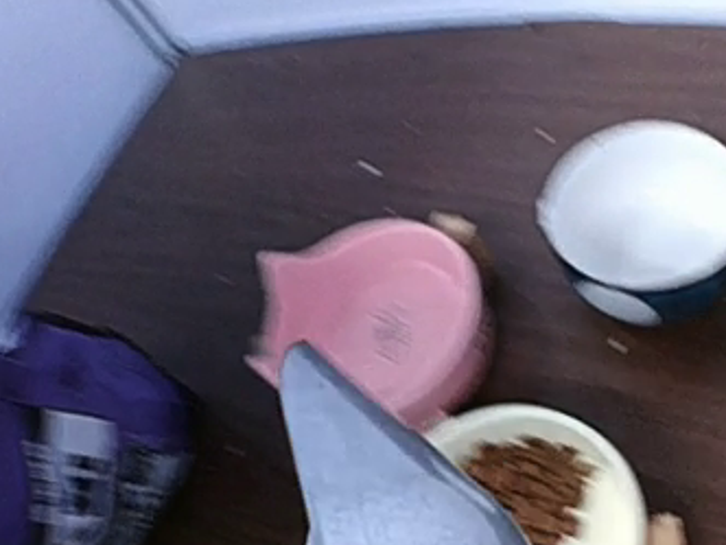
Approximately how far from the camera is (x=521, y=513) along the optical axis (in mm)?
336

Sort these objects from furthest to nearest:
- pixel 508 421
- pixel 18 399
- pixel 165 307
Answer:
pixel 165 307, pixel 508 421, pixel 18 399

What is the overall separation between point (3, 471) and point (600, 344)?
31.2 centimetres

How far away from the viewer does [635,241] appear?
16.47 inches

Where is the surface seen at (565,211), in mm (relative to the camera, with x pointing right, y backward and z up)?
(110, -396, 35)

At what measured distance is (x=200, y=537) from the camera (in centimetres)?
44.5

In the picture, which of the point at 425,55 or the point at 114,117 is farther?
the point at 114,117

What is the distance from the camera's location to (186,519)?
0.456 metres

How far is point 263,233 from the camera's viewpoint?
584 millimetres

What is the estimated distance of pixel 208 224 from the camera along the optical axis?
0.624 metres

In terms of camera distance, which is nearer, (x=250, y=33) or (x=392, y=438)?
(x=392, y=438)

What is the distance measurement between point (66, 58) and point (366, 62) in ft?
1.213

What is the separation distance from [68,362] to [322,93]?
1.242 ft

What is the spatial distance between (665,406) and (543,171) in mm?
192

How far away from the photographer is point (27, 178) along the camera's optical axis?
76.6cm

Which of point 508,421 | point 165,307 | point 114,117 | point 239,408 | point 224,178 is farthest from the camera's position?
point 114,117

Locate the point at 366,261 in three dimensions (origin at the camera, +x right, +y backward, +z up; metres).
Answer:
(0.002, -0.464, 0.007)

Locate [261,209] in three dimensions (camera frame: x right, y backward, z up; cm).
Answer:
(-8.3, -60.4, 5.2)

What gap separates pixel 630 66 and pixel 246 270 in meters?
0.330

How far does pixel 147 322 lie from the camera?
1.919ft

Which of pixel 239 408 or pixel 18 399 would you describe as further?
pixel 239 408

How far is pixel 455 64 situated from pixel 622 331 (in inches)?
11.62

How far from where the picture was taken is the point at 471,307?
0.390 m
